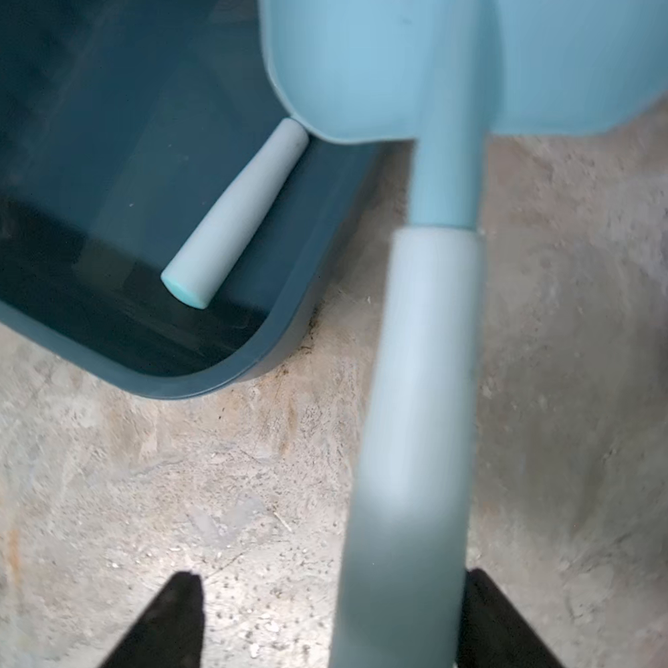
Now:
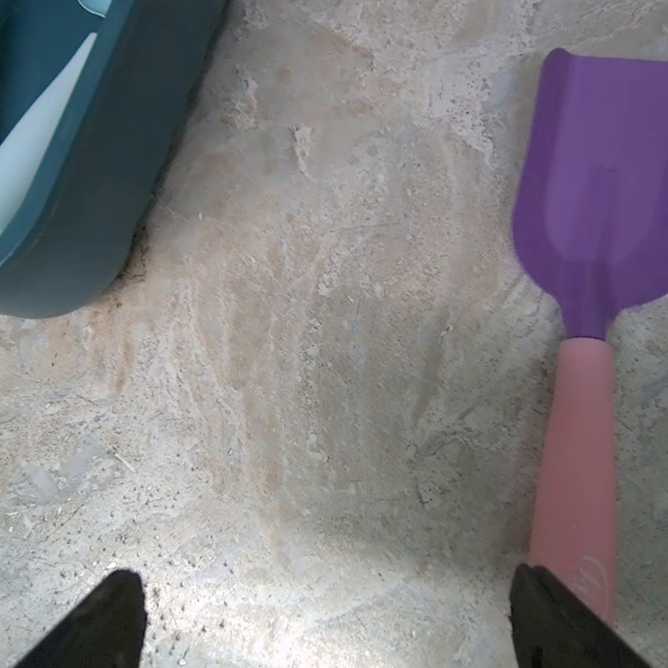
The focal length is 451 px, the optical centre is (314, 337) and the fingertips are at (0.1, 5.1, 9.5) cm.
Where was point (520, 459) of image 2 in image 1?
out of view
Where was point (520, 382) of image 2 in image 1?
out of view
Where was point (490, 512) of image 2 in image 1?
[641, 639]
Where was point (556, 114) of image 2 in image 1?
out of view
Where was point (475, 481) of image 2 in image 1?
[627, 606]
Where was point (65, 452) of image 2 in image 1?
[227, 502]
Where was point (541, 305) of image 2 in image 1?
out of view
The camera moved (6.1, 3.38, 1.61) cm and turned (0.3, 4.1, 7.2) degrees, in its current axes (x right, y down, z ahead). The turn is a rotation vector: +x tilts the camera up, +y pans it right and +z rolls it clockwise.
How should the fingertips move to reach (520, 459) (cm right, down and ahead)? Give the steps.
In image 1: out of view, so can't triangulate
Depth ≈ 16.7 cm
Right of the camera ≈ 7.6 cm
Down from the camera ≈ 4.2 cm
Offset = (right, down, depth) − fingertips = (7.6, 4.2, 16.7) − (0.1, 5.1, 9.5) = (7.5, -0.9, 7.2) cm
Would the fingertips close on that exact spot? no
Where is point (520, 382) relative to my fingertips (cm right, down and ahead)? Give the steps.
In image 1: out of view, so can't triangulate
Depth ≈ 17.2 cm
Right of the camera = (x − centre x) × depth ÷ focal length = (520 − 314) × 17.2 ÷ 451 = 7.9 cm
Down from the camera = (y − centre y) × depth ÷ focal length = (382 − 337) × 17.2 ÷ 451 = 1.7 cm
Offset = (right, down, depth) − fingertips = (7.9, 1.7, 17.2) − (0.1, 5.1, 9.5) = (7.8, -3.4, 7.7) cm
Would the fingertips close on that exact spot? no
